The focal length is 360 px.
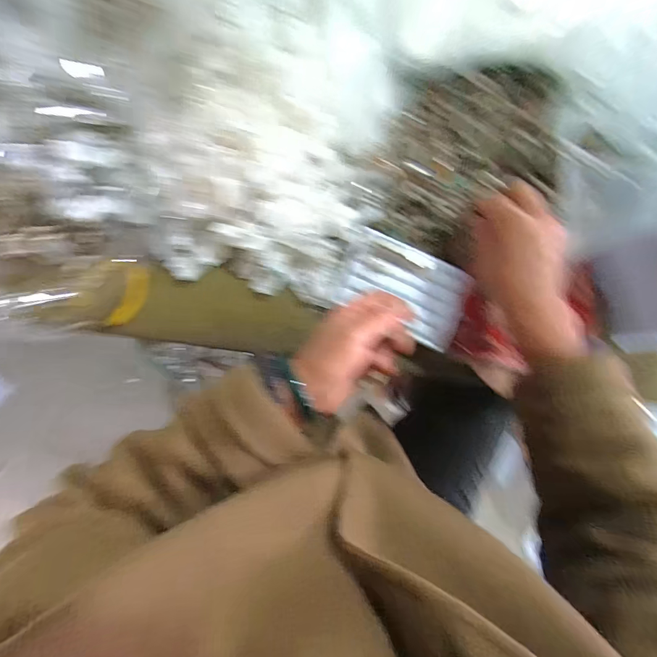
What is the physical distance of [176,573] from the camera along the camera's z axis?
180mm

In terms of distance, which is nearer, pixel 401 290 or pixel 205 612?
pixel 205 612

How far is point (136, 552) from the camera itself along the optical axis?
179mm

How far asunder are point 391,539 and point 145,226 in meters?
0.369

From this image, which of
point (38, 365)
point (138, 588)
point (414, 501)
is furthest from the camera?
point (38, 365)

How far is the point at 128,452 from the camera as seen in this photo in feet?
0.910

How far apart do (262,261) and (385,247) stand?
13.7 cm

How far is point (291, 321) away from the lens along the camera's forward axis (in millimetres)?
399

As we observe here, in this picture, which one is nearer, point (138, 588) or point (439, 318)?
point (138, 588)

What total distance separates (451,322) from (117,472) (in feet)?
1.134

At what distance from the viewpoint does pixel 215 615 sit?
6.80 inches

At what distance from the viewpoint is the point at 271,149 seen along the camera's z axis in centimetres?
35.3

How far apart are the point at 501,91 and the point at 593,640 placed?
0.494m

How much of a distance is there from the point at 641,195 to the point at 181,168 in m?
0.469

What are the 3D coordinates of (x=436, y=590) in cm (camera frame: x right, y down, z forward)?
(5.3, 12.9, 17.4)

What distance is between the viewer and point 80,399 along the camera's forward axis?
1.134 metres

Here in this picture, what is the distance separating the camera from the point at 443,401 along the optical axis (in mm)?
505

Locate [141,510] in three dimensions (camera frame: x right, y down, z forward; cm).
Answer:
(-13.5, 13.2, 25.7)

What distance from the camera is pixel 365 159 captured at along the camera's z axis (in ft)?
1.260

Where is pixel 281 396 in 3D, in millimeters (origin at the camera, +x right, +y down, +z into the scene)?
(-38, 55, 290)

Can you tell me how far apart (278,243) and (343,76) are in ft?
0.569

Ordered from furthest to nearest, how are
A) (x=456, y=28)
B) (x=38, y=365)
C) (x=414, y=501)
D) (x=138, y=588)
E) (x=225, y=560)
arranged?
(x=38, y=365) → (x=456, y=28) → (x=414, y=501) → (x=225, y=560) → (x=138, y=588)

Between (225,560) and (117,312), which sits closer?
(225,560)
